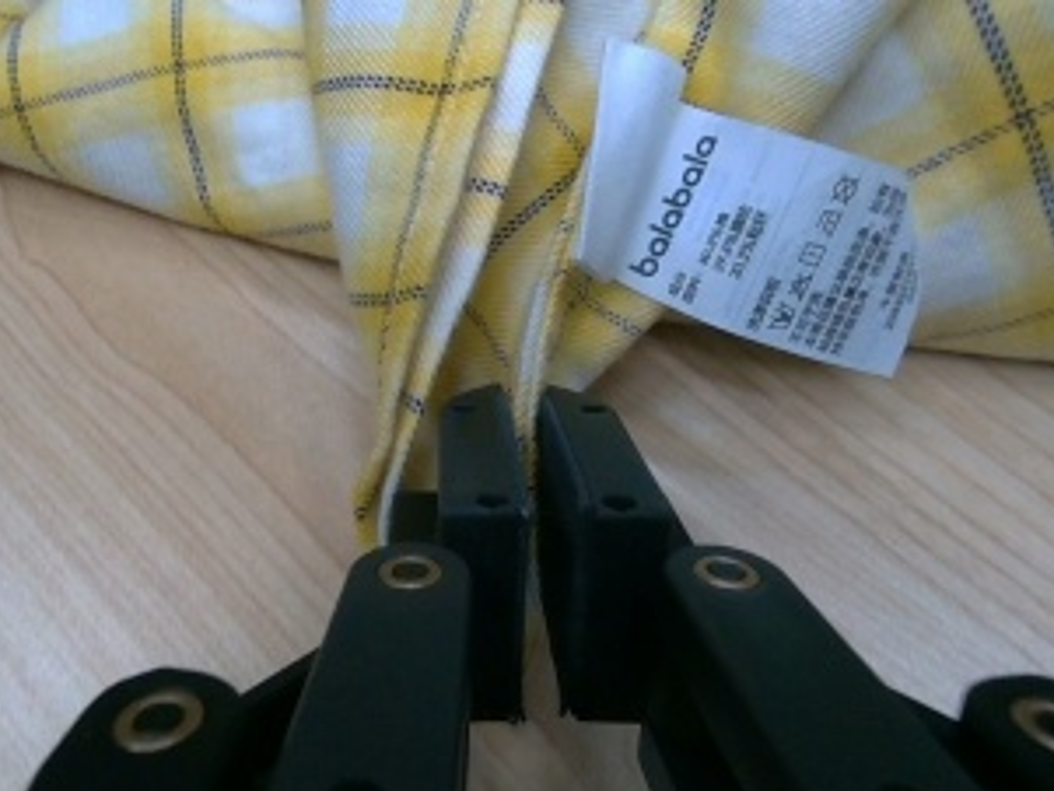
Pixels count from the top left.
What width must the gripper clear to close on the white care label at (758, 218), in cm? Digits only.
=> 2.9
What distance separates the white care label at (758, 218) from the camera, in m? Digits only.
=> 0.112
